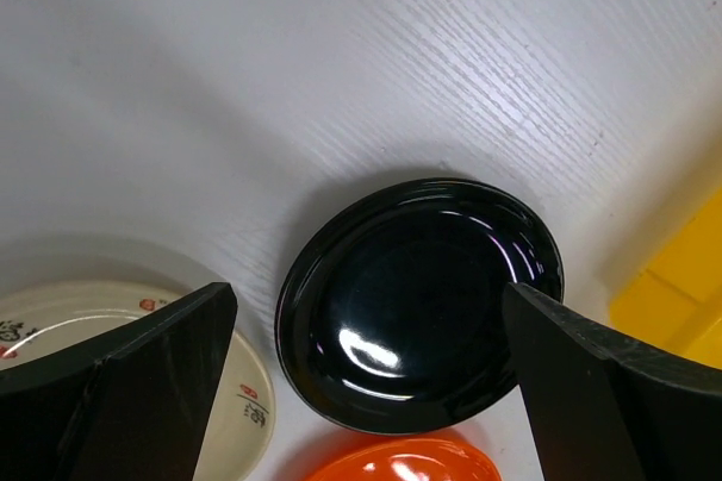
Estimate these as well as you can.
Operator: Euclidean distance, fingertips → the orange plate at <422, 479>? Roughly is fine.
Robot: Around 21 centimeters to the orange plate at <422, 479>.
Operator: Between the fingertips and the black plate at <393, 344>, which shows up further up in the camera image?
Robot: In the camera image, the fingertips appear further up.
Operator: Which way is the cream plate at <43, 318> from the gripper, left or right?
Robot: My answer: left.
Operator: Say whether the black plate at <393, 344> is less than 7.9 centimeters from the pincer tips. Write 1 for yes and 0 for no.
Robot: 0
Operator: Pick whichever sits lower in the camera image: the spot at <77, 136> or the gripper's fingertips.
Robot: In the camera image, the gripper's fingertips appear lower than the spot at <77, 136>.
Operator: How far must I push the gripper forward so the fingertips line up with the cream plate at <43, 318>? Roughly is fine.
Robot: 2 centimeters.
